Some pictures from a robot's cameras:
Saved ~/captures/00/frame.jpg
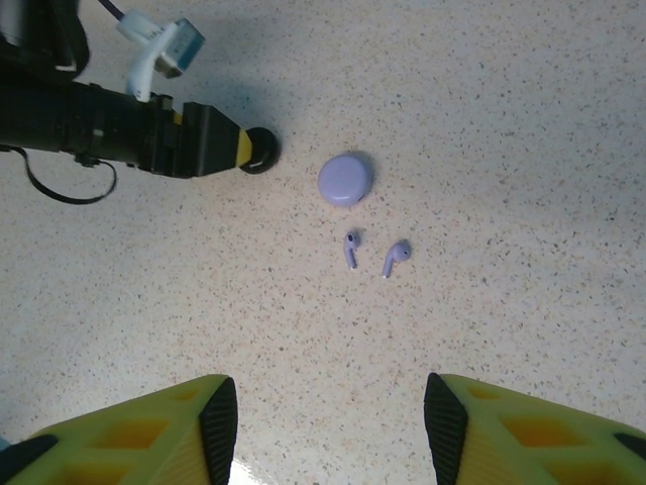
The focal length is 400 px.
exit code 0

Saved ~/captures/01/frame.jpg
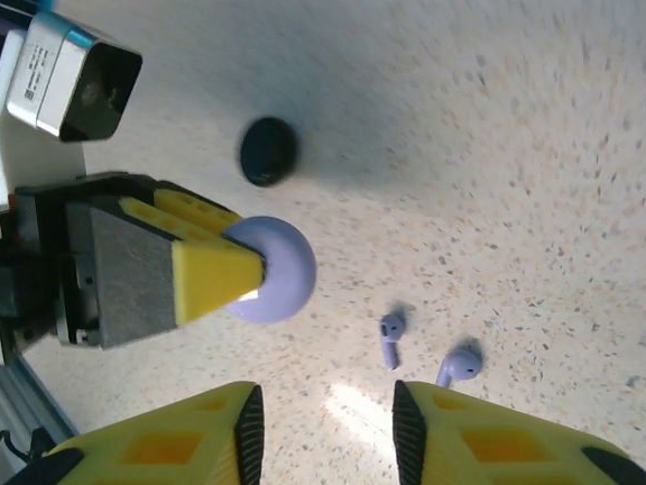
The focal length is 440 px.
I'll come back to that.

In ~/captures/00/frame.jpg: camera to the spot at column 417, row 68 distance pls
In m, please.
0.380 meters.

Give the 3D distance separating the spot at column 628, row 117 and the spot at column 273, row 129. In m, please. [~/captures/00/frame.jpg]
0.313 meters.

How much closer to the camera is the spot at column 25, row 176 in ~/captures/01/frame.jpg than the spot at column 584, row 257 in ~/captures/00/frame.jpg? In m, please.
0.118 meters.

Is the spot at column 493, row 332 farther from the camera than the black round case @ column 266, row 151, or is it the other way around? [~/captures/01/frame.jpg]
The black round case @ column 266, row 151.

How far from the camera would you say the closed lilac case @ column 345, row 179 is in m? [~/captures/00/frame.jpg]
0.353 meters.

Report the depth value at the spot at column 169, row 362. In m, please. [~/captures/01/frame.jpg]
0.398 meters.

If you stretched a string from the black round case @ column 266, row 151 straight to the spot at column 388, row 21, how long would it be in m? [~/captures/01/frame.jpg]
0.111 meters.

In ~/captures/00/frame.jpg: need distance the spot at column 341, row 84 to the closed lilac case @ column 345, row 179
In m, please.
0.118 meters.

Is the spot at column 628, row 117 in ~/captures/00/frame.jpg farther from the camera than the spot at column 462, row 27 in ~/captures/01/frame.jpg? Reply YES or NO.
YES.

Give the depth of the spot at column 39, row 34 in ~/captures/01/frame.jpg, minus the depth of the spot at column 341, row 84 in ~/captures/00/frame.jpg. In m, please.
-0.252 meters.

